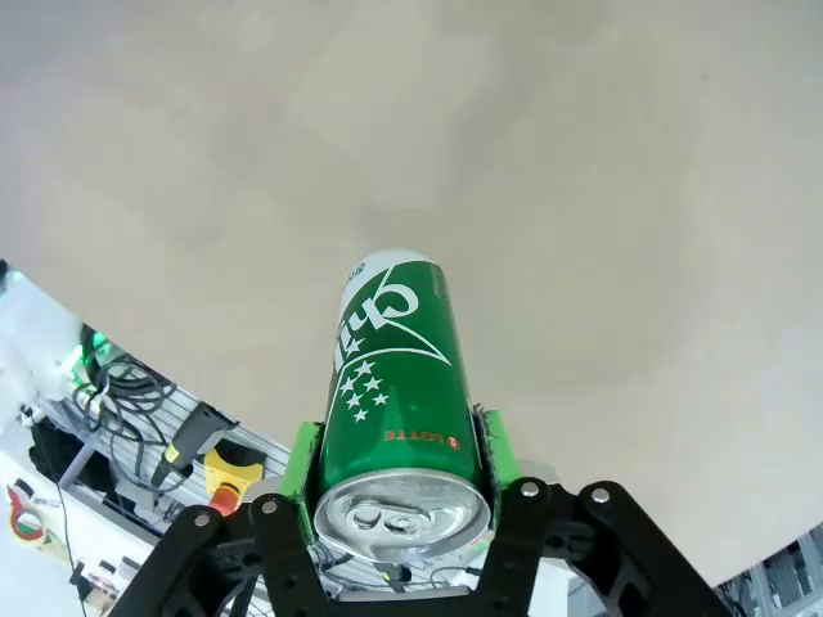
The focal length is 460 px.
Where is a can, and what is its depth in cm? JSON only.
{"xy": [401, 472], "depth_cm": 10.6}
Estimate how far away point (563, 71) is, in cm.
20.4
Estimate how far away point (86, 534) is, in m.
0.72
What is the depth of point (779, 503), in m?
0.38
